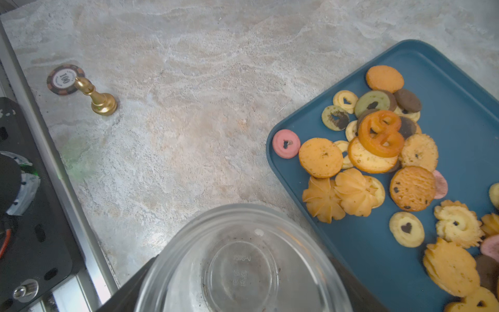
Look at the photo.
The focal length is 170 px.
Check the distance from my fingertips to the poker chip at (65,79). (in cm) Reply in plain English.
roughly 29.0 centimeters

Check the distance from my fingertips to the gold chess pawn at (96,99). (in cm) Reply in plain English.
roughly 22.1 centimeters

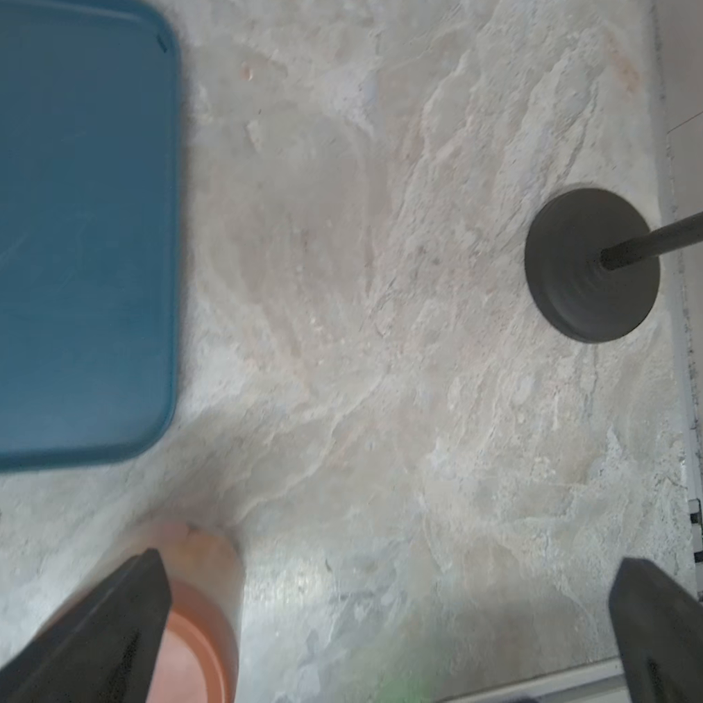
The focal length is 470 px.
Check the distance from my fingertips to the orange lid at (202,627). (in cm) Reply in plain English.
roughly 15.0 centimeters

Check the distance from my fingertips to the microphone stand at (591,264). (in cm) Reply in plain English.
roughly 31.9 centimeters

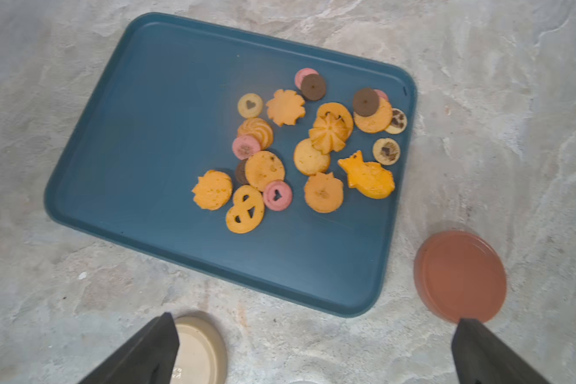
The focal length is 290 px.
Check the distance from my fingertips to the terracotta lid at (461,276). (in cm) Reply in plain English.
roughly 24.4 centimeters

